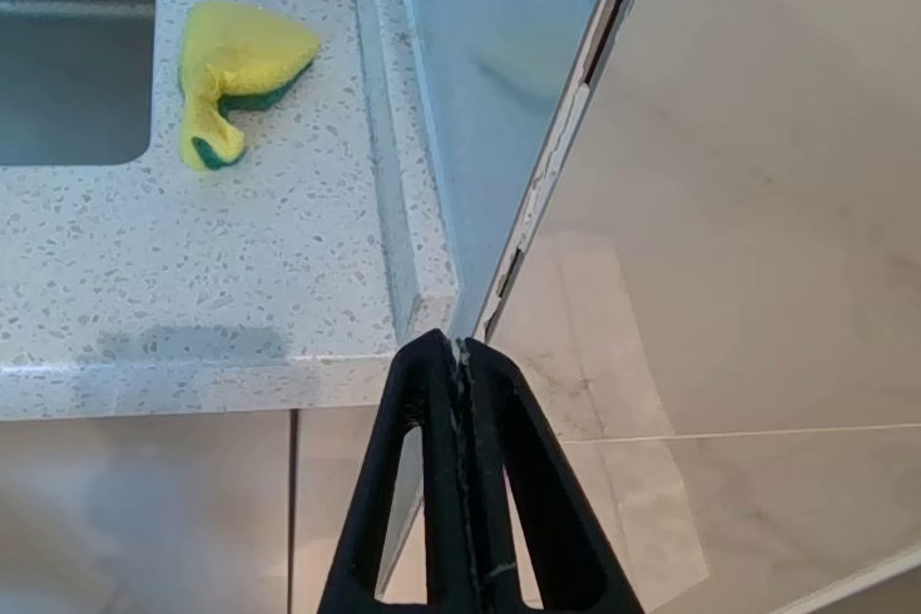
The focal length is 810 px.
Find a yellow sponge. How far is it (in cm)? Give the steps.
Position in the image: (249, 50)
Edge pixels: (182, 48), (263, 108)
Size in the image = sqrt((263 - 182)**2 + (108 - 48)**2) = 101 px
Physical size ~ 4.1 cm
Distance = focal length * physical size / size in the image = 810 * 4.1 / 101 = 32.9 cm
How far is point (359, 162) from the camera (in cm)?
34.3
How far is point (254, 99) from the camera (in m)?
0.353
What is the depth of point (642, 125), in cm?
18.0
